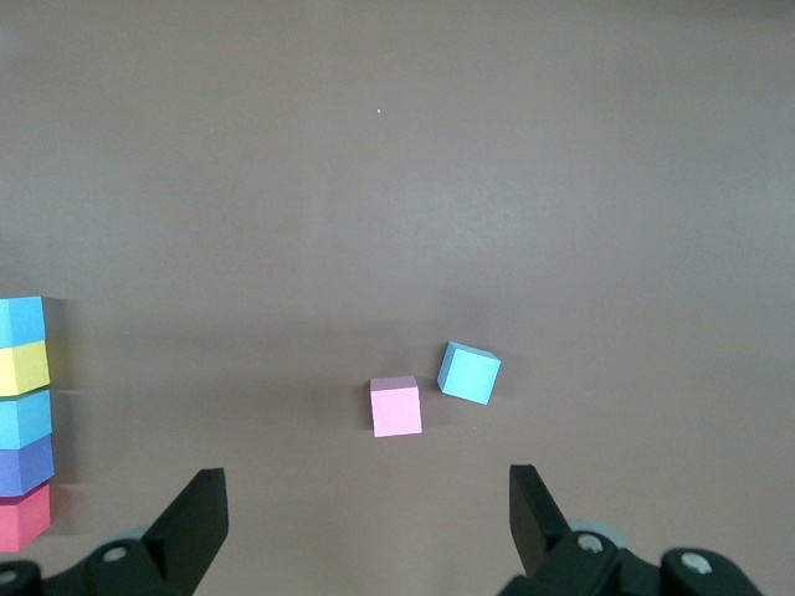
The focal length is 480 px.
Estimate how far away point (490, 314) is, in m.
0.66
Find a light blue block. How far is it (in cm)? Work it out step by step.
Position in the image: (467, 375)
Endpoints: (442, 365), (494, 381)
Apparent size = sqrt((494 - 442)**2 + (381 - 365)**2) = 54 px
True size ~ 6.9 cm
Distance = focal length * true size / apparent size = 480 * 6.9 / 54 = 61.3 cm
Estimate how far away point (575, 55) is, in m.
0.63
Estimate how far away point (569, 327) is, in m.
0.67
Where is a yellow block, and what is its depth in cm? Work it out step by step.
Position in the image: (22, 363)
Endpoints: (20, 345), (25, 391)
Apparent size = sqrt((25 - 20)**2 + (391 - 345)**2) = 46 px
True size ~ 5.8 cm
Distance = focal length * true size / apparent size = 480 * 5.8 / 46 = 60.5 cm
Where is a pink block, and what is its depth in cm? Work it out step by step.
Position in the image: (393, 396)
Endpoints: (393, 378), (398, 434)
Apparent size = sqrt((398 - 393)**2 + (434 - 378)**2) = 56 px
True size ~ 7.1 cm
Distance = focal length * true size / apparent size = 480 * 7.1 / 56 = 60.9 cm
